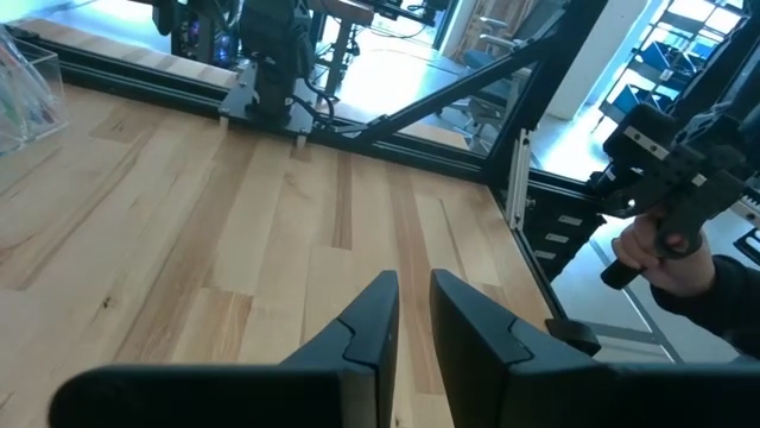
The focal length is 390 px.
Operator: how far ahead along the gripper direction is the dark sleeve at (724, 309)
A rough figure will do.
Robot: 24 centimeters
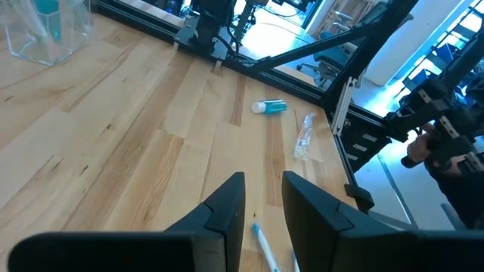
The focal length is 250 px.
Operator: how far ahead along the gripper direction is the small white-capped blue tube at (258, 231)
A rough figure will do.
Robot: 15 centimeters
